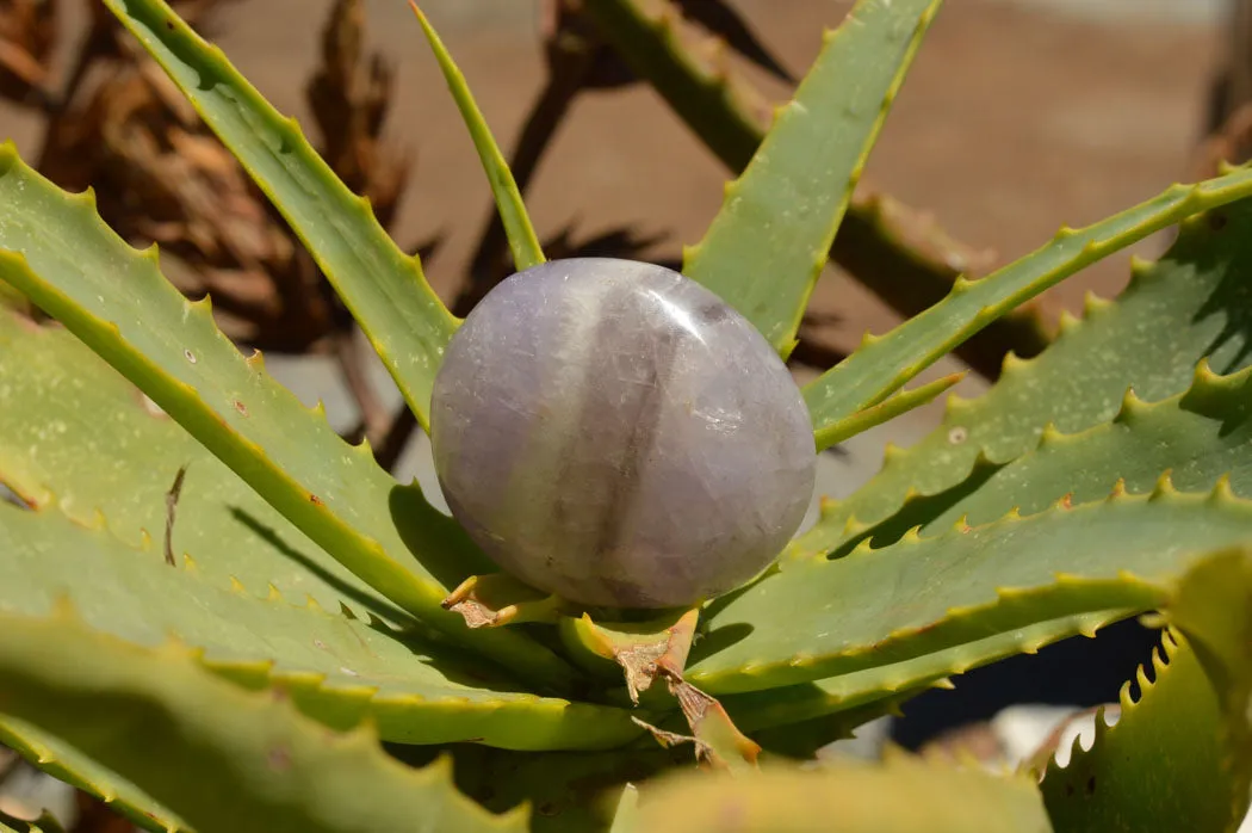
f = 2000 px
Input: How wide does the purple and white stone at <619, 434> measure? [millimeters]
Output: ~53 millimetres
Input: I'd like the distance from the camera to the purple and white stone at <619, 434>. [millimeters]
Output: ~264 millimetres
